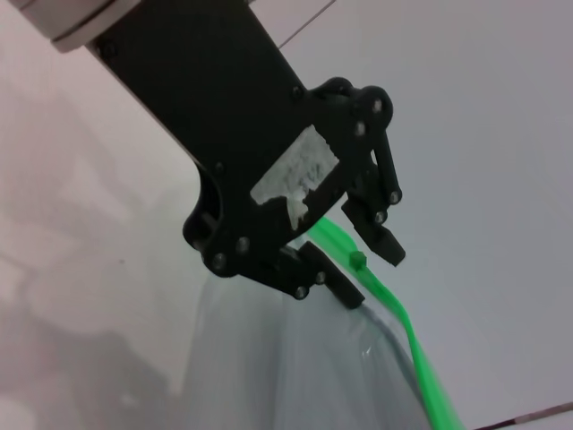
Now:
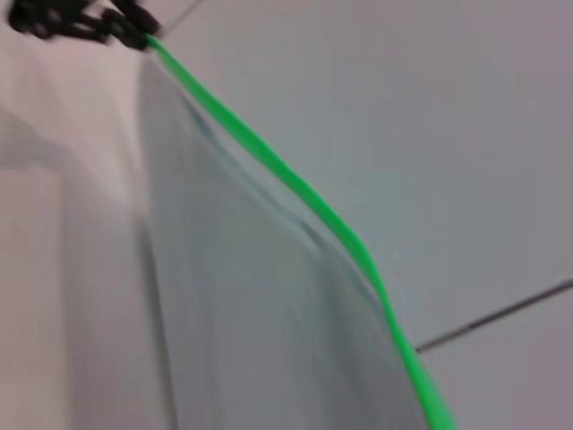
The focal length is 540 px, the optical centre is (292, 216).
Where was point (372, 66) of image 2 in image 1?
[482, 112]
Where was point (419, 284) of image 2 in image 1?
[524, 349]
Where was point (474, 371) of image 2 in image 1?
out of view
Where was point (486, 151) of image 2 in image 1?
out of view
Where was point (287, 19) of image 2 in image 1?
[391, 58]
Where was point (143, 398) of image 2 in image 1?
out of view
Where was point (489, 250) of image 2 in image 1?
out of view
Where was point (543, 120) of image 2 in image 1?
out of view
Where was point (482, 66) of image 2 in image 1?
out of view
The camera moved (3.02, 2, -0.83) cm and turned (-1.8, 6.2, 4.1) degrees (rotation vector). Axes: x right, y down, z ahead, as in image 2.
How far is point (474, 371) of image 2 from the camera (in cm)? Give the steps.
In image 1: out of view, so can't triangulate
Depth by eye: about 39.0 cm
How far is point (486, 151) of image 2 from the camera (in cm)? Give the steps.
In image 1: out of view, so can't triangulate
Depth by eye: about 39.9 cm
